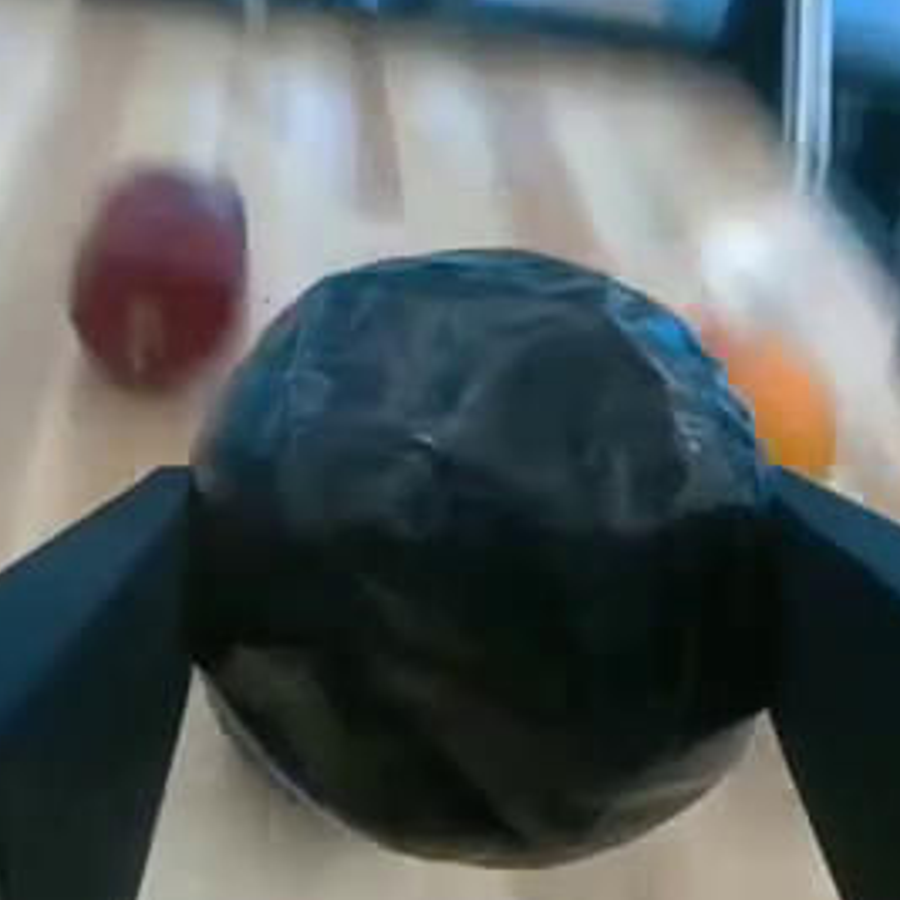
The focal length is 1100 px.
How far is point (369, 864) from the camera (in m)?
0.26
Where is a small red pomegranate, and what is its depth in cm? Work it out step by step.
Location: (163, 251)
Endpoints: (158, 166), (158, 389)
Span in pixels = 389 − 166 = 223 px
Real span ≈ 7.8 cm
Depth = focal length × real span / span in pixels = 1100 × 7.8 / 223 = 38.5 cm
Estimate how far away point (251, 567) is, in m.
0.09
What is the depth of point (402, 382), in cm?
9.2
